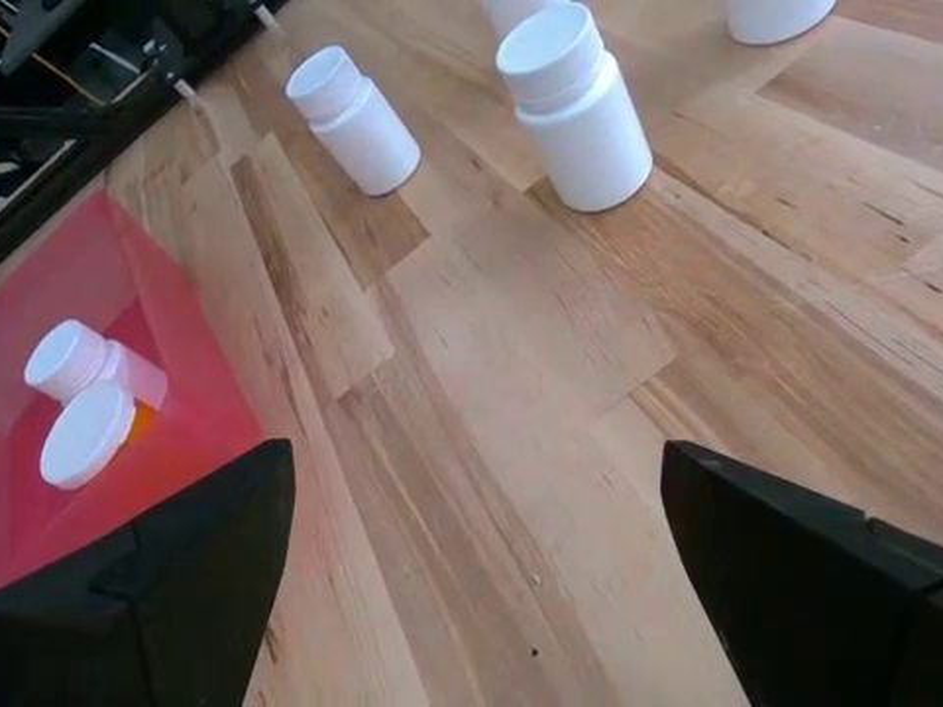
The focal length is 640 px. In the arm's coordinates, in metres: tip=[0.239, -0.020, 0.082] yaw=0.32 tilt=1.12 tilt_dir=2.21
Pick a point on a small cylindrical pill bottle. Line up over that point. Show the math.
Small cylindrical pill bottle: at (558, 67)
Going straight down, the gripper lands at: (656, 604)
Gap right in the picture ~ 0.022 m, after correcting for the viewing angle (in raw pixels, the point is left of the landing spot)
Gap up in the picture ~ 0.155 m
Picture right, in the arm's axes = (cos(yaw), sin(yaw)) = (cos(0.32), sin(0.32)) = (0.949, 0.315)
Picture up, in the arm's axes = (-sin(yaw), cos(yaw)) = (-0.315, 0.949)
Move = gap right * picture right + gap up * picture up = 0.022 * (0.949, 0.315) + 0.155 * (-0.315, 0.949) = (-0.028, 0.154) m
New position = tip + move = (0.239, -0.020) + (-0.028, 0.154) = (0.211, 0.134) m
Distance to move = sqrt((-0.028)**2 + 0.154**2) = 0.157 m
Lined up before the move (within 0.02 m)? 0.157 >= 0.02, so no
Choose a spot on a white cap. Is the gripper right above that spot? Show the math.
White cap: at (91, 429)
Going straight down, the gripper lands at: (656, 604)
Gap right in the picture ~ -0.181 m
Gap up in the picture ~ 0.076 m
Picture right, in the arm's axes = (cos(yaw), sin(yaw)) = (cos(0.32), sin(0.32)) = (0.949, 0.315)
Picture up, in the arm's axes = (-sin(yaw), cos(yaw)) = (-0.315, 0.949)
Move = gap right * picture right + gap up * picture up = -0.181 * (0.949, 0.315) + 0.076 * (-0.315, 0.949) = (-0.196, 0.015) m
New position = tip + move = (0.239, -0.020) + (-0.196, 0.015) = (0.043, -0.005) m
Distance to move = sqrt((-0.196)**2 + 0.015**2) = 0.197 m
Lined up (within 0.02 m)? 0.197 >= 0.02, so no
